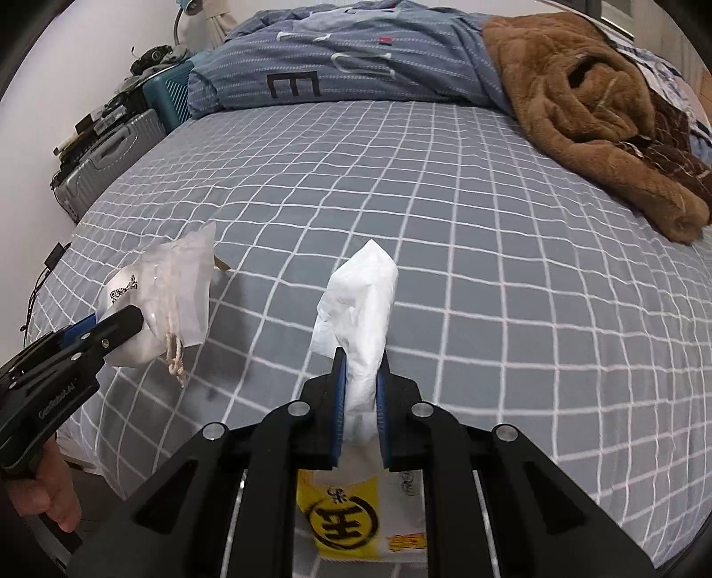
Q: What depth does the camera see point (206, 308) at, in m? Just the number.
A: 0.138
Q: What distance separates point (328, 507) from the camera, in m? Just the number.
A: 0.085
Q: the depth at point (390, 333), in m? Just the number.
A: 0.204
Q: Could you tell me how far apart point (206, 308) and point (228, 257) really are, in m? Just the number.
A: 0.143
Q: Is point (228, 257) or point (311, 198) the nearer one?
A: point (228, 257)
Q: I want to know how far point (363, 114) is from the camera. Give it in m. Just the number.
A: 0.514
